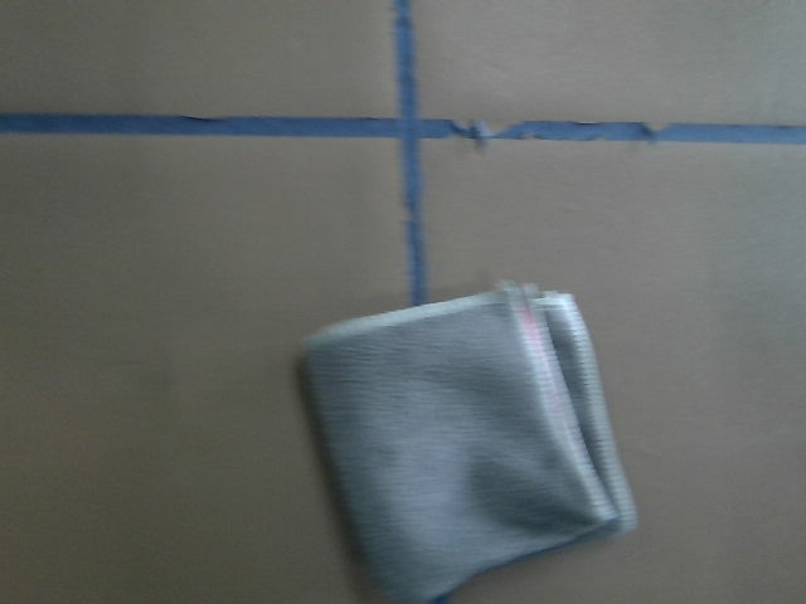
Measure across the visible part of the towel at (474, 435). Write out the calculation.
Actual size ≈ 13.6 cm
Edges: (337, 476), (603, 398)
Size in the image = √((603 − 337)² + (476 − 398)²) = 277 px
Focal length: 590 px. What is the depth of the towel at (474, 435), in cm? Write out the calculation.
Distance from the camera = focal length × actual size ÷ size in the image = 590 × 13.6 ÷ 277 = 29.0 cm
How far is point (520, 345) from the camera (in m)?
0.29
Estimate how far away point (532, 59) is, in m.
0.31
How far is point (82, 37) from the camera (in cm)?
28.8
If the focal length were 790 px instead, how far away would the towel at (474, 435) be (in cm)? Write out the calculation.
Distance from the camera = focal length × actual size ÷ size in the image = 790 × 13.6 ÷ 277 = 38.8 cm
